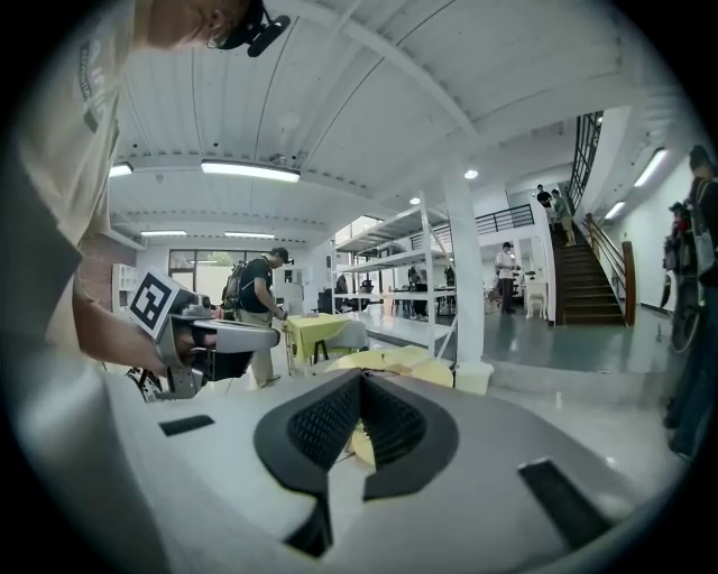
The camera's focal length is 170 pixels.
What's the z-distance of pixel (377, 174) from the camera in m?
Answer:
about 2.47 m
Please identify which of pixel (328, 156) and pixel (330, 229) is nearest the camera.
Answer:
pixel (328, 156)
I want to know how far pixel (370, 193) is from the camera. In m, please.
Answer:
about 2.86 m
